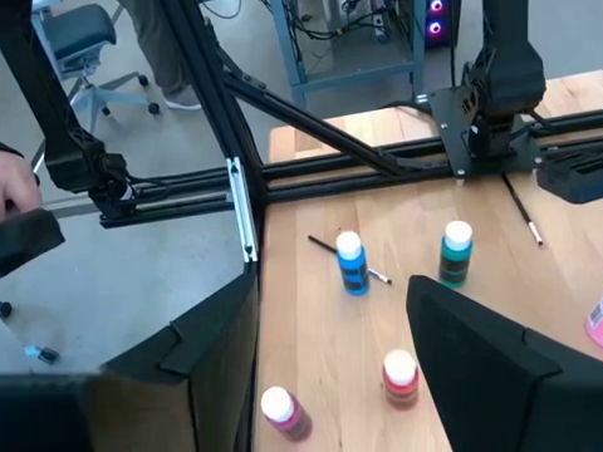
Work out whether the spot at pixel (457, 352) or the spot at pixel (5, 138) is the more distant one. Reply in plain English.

I think the spot at pixel (5, 138).

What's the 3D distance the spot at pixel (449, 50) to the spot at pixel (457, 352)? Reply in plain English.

Best guess: 2.44 m.

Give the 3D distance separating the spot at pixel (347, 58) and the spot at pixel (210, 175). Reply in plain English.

Roughly 1.50 m.

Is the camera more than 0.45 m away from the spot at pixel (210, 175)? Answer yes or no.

Yes.

